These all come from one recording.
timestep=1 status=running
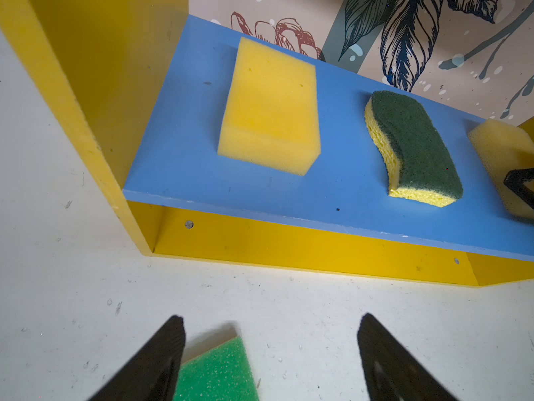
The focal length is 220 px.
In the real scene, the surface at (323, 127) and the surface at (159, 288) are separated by 23 centimetres, point to point.
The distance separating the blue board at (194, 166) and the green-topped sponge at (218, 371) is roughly 18 centimetres.
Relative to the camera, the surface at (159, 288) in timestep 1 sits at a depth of 25 centimetres.
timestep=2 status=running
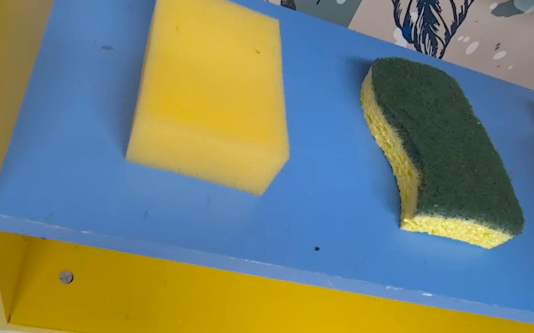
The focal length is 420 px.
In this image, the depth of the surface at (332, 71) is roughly 31 centimetres.
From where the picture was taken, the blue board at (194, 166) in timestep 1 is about 16 centimetres away.
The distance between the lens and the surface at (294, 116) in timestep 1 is 17 centimetres.
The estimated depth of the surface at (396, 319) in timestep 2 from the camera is 38 centimetres.
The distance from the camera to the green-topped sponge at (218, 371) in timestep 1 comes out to 22 centimetres.
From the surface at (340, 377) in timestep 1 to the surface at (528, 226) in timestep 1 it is 26 centimetres.
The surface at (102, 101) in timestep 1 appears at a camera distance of 10 centimetres.
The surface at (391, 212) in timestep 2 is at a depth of 25 centimetres.
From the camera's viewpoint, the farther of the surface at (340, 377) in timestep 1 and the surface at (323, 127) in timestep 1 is the surface at (340, 377) in timestep 1.
